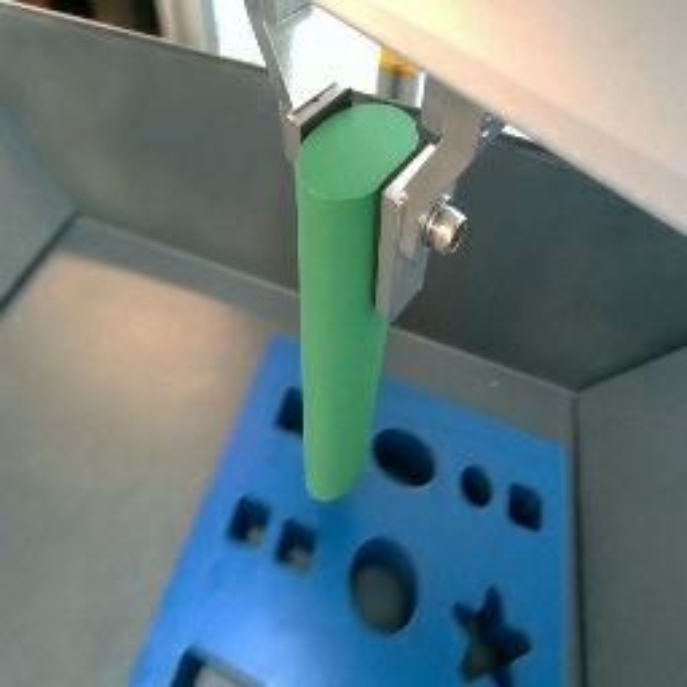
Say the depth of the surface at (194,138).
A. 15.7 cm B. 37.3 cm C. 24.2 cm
B. 37.3 cm
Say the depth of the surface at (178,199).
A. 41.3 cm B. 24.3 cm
A. 41.3 cm
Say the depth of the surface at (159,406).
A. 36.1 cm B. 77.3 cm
A. 36.1 cm
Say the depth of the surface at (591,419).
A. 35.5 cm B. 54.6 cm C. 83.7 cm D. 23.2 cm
A. 35.5 cm
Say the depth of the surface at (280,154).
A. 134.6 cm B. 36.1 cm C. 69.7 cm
B. 36.1 cm
